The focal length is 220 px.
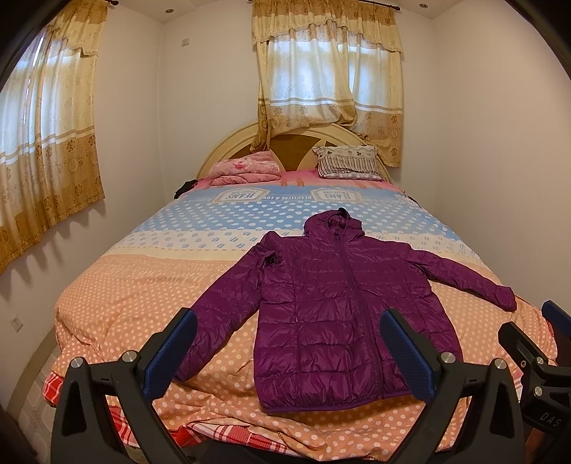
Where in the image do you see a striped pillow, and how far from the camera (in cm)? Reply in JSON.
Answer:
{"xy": [348, 162], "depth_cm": 172.1}

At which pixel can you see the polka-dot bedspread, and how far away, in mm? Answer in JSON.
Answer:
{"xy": [142, 292], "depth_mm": 525}

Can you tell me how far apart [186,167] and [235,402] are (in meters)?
2.296

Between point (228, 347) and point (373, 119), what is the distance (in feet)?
7.060

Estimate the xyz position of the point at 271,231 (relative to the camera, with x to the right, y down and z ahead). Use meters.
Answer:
(-0.052, -0.051, 0.717)

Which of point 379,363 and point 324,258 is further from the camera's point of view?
point 324,258

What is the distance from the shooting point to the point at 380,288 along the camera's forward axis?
50.8 centimetres

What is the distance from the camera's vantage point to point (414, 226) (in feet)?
2.948

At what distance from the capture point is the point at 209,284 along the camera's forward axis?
0.568 meters

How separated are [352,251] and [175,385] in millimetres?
598

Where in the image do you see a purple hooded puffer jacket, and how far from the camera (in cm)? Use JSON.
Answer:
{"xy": [328, 306], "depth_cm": 45.1}

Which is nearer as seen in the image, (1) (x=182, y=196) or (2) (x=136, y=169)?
(1) (x=182, y=196)

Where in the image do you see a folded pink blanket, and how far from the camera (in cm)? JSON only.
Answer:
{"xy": [246, 169], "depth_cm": 159.1}

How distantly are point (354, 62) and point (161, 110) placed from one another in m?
2.025

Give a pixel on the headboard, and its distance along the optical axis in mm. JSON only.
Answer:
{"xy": [228, 150], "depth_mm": 1945}

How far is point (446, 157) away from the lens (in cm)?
163.7

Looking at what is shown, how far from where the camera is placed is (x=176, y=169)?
2.082 metres

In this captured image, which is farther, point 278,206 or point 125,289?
point 278,206

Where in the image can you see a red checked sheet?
(53,389)

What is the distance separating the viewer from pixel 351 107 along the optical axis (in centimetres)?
162.6

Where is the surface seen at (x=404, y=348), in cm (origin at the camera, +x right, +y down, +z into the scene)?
(5.2, 4.5, 8.1)

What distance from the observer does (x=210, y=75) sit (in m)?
1.590

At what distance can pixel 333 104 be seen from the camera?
1.628 metres
